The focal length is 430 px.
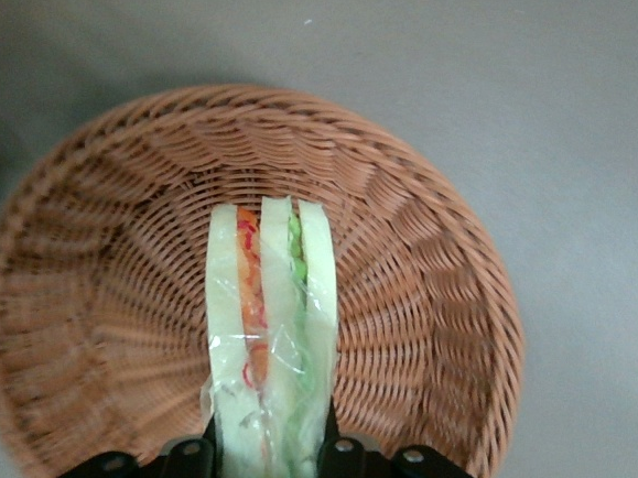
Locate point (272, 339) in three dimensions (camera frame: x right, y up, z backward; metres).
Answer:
(-0.014, -0.032, -0.135)

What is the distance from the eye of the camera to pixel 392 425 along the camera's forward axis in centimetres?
26.5

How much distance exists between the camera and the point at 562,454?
0.28 meters

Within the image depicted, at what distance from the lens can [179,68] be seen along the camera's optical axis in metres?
0.26

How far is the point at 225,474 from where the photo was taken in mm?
121

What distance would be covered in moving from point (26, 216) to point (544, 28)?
296 millimetres

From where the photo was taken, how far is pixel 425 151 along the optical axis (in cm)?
25.7

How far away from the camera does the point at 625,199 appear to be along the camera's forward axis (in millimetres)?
252

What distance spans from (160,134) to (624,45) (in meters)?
0.26

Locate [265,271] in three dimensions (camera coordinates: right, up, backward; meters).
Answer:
(-0.018, -0.011, -0.144)

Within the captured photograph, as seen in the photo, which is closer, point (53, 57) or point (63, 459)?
point (63, 459)

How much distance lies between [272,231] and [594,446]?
0.920 ft

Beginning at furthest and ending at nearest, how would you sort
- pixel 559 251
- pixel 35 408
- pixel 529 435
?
pixel 529 435
pixel 559 251
pixel 35 408

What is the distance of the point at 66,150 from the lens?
0.684ft

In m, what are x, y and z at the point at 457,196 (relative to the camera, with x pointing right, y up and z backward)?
(0.069, 0.021, -0.210)

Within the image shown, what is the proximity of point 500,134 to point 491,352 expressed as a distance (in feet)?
0.42

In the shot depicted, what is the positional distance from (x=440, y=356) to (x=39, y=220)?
0.769 ft

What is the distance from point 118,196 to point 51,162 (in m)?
0.04

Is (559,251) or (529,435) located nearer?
(559,251)

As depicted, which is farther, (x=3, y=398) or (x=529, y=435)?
(x=529, y=435)

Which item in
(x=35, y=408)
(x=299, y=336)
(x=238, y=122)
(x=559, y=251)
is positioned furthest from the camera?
(x=559, y=251)

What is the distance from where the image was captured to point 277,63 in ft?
0.84

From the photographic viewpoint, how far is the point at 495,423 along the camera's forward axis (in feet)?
0.74
